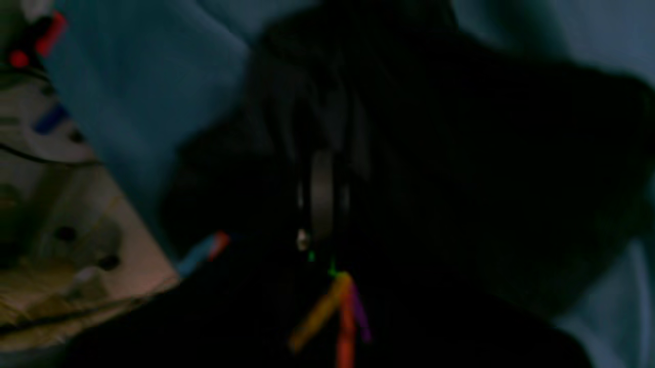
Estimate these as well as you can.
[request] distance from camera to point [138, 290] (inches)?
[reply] Approximately 43 in.
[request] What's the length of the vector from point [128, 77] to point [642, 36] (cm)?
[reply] Approximately 37 cm.
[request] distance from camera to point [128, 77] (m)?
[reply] Approximately 0.26 m.
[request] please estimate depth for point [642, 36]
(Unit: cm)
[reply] Approximately 14 cm.
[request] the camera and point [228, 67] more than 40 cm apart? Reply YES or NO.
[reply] NO.
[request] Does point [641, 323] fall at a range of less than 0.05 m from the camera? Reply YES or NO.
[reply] NO.
